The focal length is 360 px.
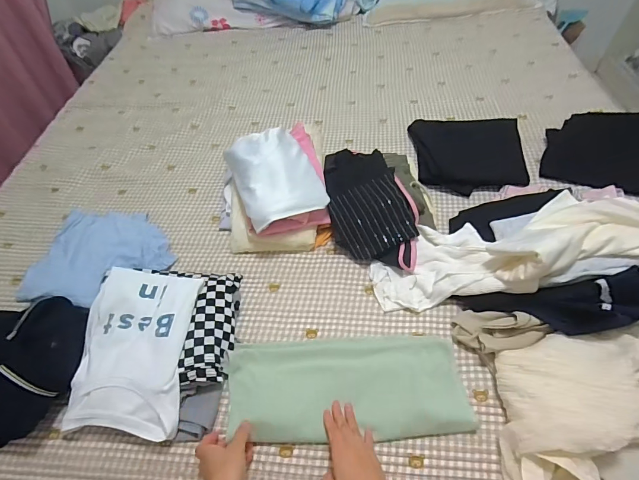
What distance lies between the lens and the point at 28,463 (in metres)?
0.577

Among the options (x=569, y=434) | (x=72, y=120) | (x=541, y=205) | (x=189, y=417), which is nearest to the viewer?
(x=569, y=434)

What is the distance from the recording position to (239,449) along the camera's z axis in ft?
1.601

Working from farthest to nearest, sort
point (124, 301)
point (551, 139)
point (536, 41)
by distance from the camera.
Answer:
point (536, 41) > point (551, 139) > point (124, 301)

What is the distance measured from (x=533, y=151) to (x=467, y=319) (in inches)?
22.43

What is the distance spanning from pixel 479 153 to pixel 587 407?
2.112 ft

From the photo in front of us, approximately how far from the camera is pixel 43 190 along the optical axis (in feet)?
3.279

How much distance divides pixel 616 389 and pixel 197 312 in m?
0.662

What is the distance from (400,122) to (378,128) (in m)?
0.070

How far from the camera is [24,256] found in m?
0.867

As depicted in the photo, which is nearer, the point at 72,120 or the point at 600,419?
the point at 600,419

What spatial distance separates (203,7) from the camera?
1.582 metres

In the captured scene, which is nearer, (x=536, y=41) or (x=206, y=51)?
(x=536, y=41)

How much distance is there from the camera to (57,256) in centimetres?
75.6

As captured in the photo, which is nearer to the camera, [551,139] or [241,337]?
[241,337]

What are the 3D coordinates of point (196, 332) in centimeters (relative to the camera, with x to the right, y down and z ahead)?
(-22.4, 16.6, 64.1)

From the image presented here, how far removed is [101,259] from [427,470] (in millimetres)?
728

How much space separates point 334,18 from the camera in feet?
5.087

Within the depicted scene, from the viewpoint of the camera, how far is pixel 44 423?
59.0cm

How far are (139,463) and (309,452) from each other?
0.278m

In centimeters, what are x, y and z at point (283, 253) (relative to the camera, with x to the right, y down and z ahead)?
(-8.5, 3.1, 83.0)

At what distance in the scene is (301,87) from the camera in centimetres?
127.9

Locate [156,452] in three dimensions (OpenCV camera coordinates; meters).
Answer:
(-0.267, 0.346, 0.577)
